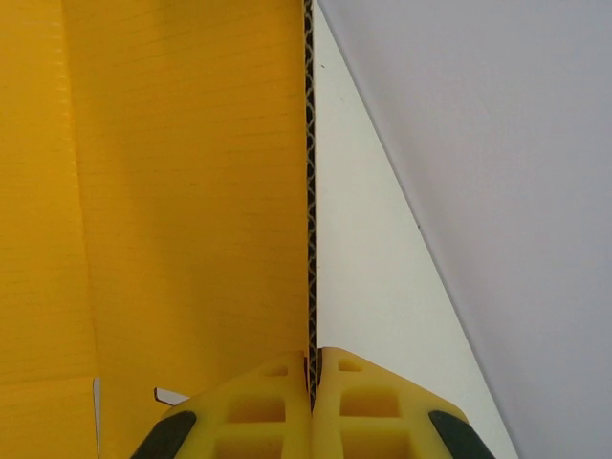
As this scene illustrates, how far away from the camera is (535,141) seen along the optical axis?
35.7cm

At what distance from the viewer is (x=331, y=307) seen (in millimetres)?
331

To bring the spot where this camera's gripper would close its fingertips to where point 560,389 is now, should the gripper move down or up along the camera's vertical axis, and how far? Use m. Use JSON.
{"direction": "down", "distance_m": 0.144}

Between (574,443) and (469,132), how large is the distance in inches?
14.67

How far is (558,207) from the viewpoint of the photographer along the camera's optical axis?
0.36m

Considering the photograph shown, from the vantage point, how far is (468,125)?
393 millimetres

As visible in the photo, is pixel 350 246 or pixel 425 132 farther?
pixel 425 132

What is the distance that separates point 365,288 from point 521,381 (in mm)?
243

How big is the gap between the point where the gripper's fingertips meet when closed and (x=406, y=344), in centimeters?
31.8

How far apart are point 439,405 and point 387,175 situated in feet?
1.32

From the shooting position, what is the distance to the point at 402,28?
40.6cm

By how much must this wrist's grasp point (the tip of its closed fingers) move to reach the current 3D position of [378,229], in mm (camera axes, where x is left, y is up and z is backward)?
(-75, 36, -312)

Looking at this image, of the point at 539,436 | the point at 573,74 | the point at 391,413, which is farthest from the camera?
the point at 539,436

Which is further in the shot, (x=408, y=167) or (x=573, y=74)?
(x=408, y=167)

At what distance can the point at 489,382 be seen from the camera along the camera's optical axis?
46.5 cm

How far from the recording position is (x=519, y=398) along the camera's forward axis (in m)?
0.45

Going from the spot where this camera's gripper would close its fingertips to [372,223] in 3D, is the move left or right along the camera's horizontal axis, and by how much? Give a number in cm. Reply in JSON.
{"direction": "right", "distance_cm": 6.8}

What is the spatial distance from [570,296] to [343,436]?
417 millimetres

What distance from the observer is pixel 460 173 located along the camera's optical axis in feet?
1.36

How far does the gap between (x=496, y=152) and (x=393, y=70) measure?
148 millimetres

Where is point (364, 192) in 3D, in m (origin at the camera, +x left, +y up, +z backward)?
(-0.062, 0.040, -0.408)

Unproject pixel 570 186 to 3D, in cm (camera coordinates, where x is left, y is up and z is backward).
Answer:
(-24.9, 4.0, -35.0)

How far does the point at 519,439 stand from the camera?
1.519 ft

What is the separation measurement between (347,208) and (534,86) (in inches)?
8.17

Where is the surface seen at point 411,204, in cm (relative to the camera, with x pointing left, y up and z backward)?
(-12.7, 3.1, -46.0)

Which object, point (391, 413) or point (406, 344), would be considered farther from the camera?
point (406, 344)

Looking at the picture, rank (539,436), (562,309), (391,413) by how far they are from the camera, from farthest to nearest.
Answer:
(539,436) → (562,309) → (391,413)
